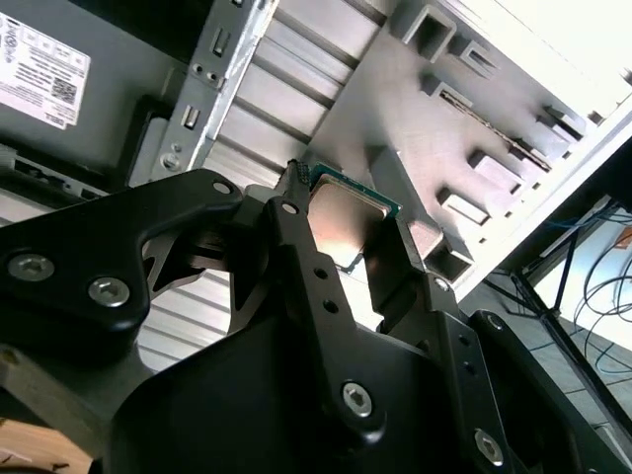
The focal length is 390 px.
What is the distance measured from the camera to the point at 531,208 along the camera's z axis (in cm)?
42.1

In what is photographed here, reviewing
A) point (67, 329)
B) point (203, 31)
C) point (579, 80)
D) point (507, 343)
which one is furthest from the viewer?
point (579, 80)

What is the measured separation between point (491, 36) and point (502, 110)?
65mm

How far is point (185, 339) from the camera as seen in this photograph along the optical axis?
51.2cm

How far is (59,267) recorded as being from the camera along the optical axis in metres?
0.067

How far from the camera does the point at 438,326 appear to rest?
0.099 meters

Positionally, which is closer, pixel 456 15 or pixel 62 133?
pixel 62 133

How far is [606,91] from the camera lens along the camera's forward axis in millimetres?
355

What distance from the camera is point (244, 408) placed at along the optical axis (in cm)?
6.2

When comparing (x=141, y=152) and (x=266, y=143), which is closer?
(x=141, y=152)

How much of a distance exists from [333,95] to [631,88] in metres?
0.273

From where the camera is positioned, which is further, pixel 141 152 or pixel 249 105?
pixel 249 105

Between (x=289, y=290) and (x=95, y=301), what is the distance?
1.49 inches

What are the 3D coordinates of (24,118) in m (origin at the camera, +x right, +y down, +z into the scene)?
(-0.149, -0.059, 0.199)

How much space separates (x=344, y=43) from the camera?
327 mm

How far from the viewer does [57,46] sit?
18.1 cm

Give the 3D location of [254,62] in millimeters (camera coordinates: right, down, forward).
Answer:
(-52, -146, 333)

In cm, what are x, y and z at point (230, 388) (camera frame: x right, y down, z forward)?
(-1.4, 2.6, 6.4)

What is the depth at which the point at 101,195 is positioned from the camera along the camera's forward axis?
21.2cm

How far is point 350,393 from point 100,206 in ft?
0.210

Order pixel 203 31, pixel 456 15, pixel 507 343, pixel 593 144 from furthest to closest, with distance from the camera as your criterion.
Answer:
pixel 593 144
pixel 456 15
pixel 203 31
pixel 507 343

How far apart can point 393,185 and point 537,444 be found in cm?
24.9

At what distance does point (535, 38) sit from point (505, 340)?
0.322 m
